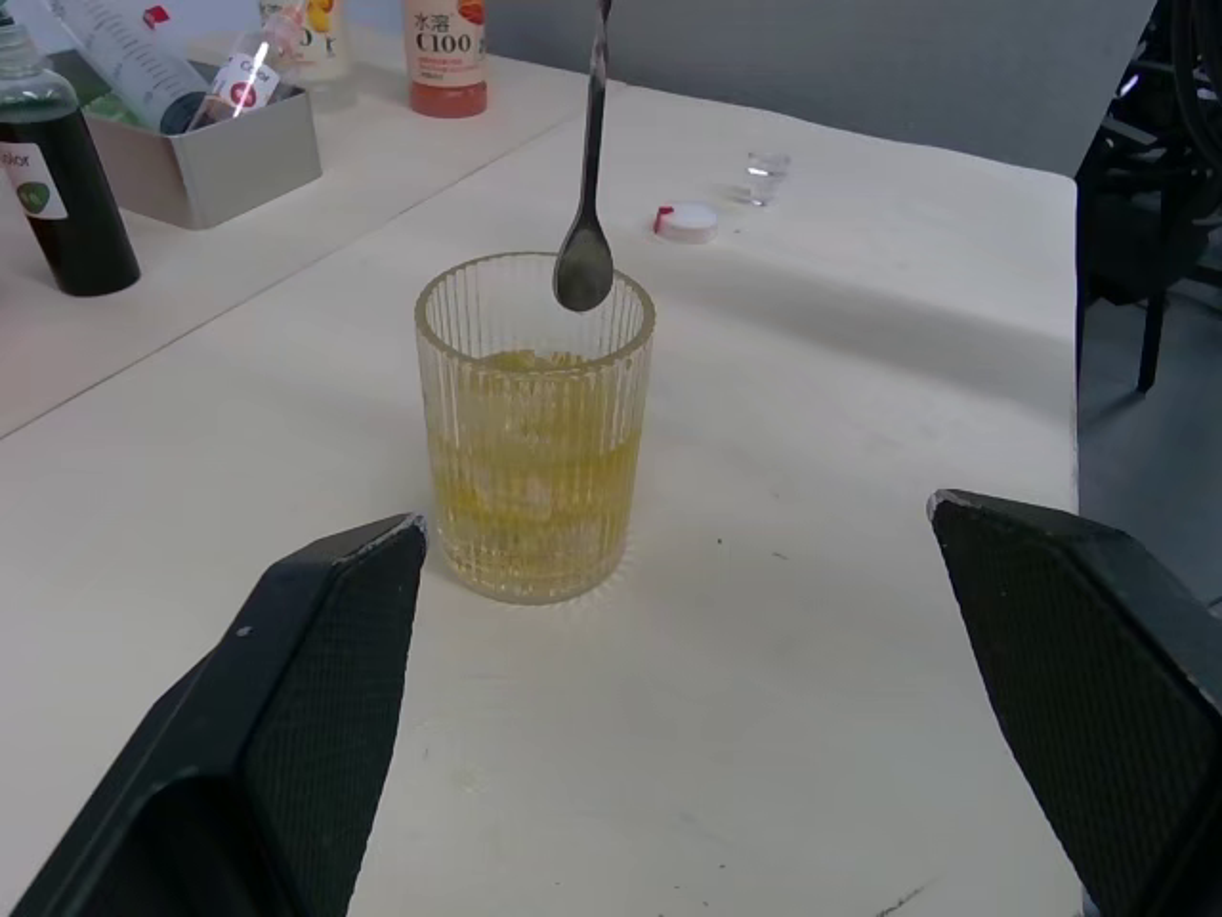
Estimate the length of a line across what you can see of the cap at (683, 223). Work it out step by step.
Actual size ~ 3.8 cm
Edges: (655, 223), (716, 223)
Size in pixels = 716 - 655 = 61 px
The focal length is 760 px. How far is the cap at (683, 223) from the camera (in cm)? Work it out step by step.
Distance from the camera = focal length * actual size / size in pixels = 760 * 3.8 / 61 = 47.3 cm
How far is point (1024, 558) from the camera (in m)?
0.080
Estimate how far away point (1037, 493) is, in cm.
31.2
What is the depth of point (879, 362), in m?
0.378
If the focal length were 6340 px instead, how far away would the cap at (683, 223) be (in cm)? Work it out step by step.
Distance from the camera = focal length * actual size / size in pixels = 6340 * 3.8 / 61 = 395.0 cm
